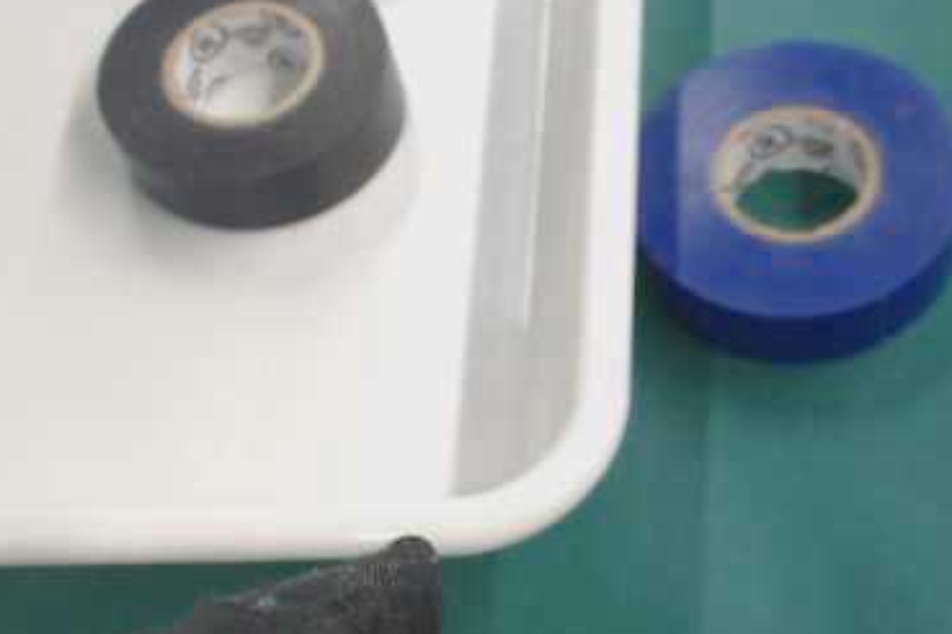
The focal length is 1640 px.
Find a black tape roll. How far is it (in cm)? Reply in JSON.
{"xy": [251, 91], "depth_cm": 39.1}
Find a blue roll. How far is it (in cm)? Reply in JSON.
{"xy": [772, 292], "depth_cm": 34.3}
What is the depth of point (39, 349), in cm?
36.6
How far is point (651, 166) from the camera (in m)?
0.36
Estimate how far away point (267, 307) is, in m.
0.37
